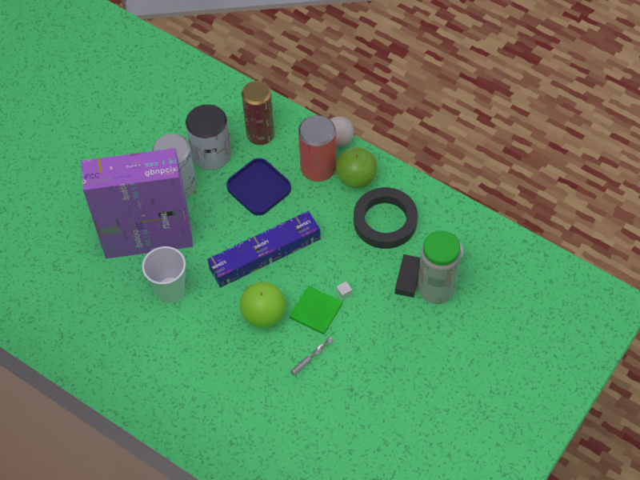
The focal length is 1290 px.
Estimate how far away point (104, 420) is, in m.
1.645
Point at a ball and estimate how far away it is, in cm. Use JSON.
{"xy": [343, 131], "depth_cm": 234.0}
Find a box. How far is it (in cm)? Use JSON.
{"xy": [137, 202], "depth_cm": 213.4}
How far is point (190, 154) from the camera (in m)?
2.260
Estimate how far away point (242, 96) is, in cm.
228.5
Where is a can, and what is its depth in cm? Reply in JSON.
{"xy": [209, 137], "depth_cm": 227.2}
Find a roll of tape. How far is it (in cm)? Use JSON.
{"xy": [389, 198], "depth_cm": 230.6}
